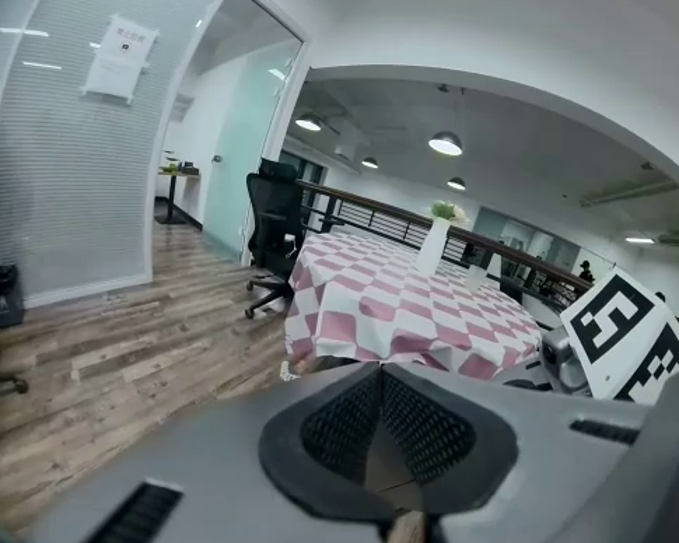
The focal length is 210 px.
<question>Where along the depth axis is the spot at (303, 139), counting from the camera?
A: 828.4 cm
B: 475.5 cm</question>
<answer>B</answer>
<question>Say the depth of the spot at (192, 209).
A: 968.9 cm
B: 429.2 cm
C: 285.7 cm
D: 644.9 cm</question>
<answer>C</answer>
<question>Please tell me the depth of the spot at (406, 336) as seen from the camera.
A: 24.9 cm
B: 96.5 cm
C: 61.4 cm
D: 39.1 cm</question>
<answer>D</answer>
<question>The spot at (476, 171) further away than the spot at (203, 368)?
A: No
B: Yes</question>
<answer>B</answer>
<question>Please report the distance between the lens and the spot at (377, 247).
A: 103.4 cm
B: 42.7 cm
C: 160.9 cm
D: 66.5 cm</question>
<answer>A</answer>
<question>Calculate the distance from the spot at (303, 139) to the spot at (406, 336).
A: 952.3 cm
B: 563.0 cm</question>
<answer>B</answer>
<question>Compute the norm of the vector from the spot at (377, 247) to the spot at (468, 286).
A: 47.2 cm
B: 90.9 cm</question>
<answer>A</answer>
<question>How far away does the spot at (468, 286) sit from the point where this was shot?
A: 110.0 cm
B: 76.2 cm</question>
<answer>B</answer>
